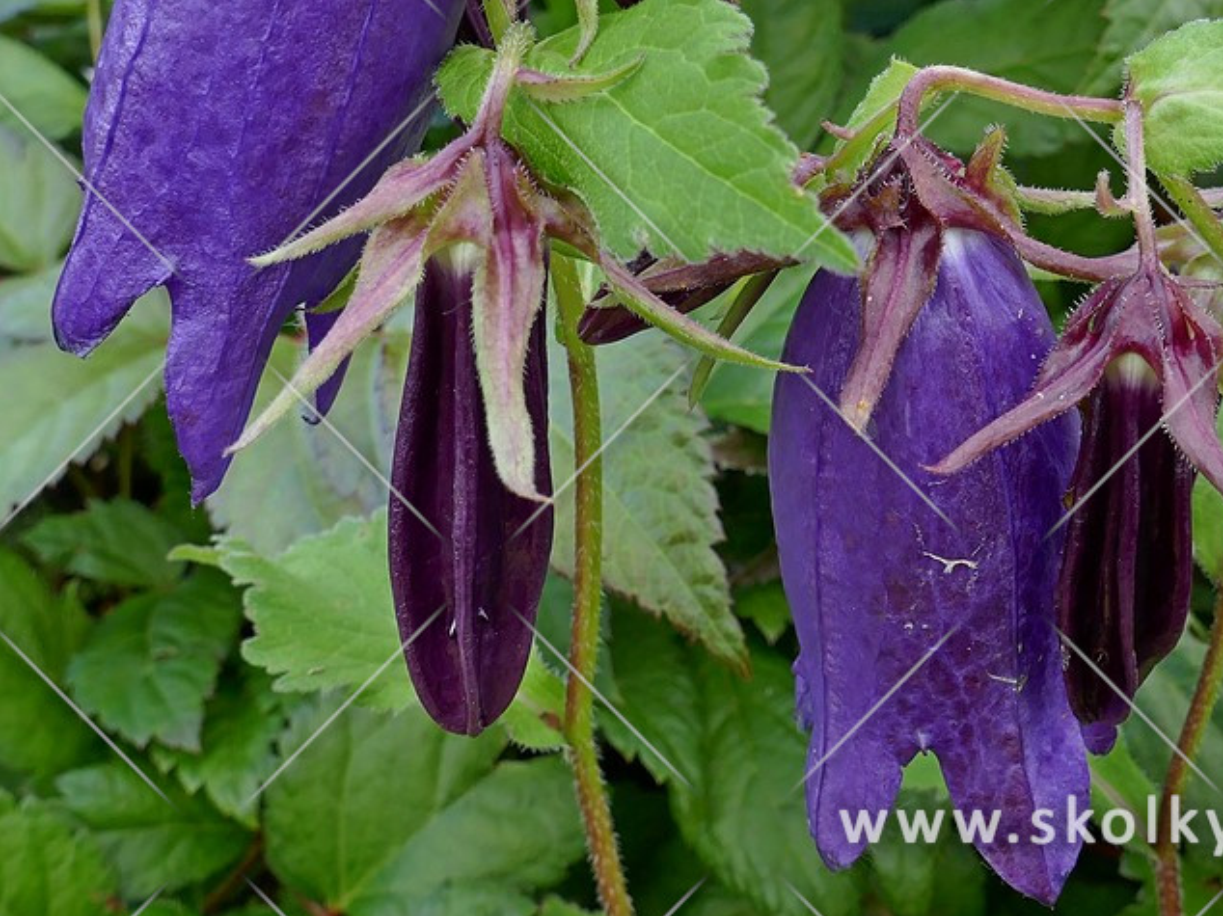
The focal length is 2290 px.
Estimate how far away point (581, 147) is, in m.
0.159
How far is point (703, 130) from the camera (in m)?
0.154
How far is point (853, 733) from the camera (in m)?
0.174
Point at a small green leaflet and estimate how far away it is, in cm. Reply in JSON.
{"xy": [668, 130], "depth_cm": 15.5}
